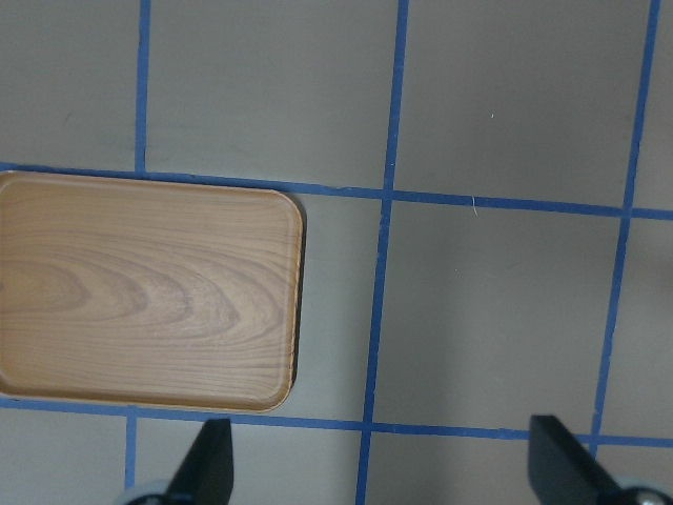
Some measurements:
Q: Find the tray. Give the pixel, then the depth in inches. Format: JSON
A: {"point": [148, 296], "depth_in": 19.2}
Q: Determine whether the spot at pixel (394, 143) is positioned at a distance of less than 8 inches from the camera. Format: JSON
A: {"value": false}
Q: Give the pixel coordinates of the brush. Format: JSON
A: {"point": null}
Q: Could you estimate how far the spot at pixel (70, 385) is from the camera, in inches? Format: JSON
A: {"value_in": 19.5}
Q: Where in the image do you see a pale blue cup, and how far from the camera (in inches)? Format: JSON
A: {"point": null, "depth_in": null}
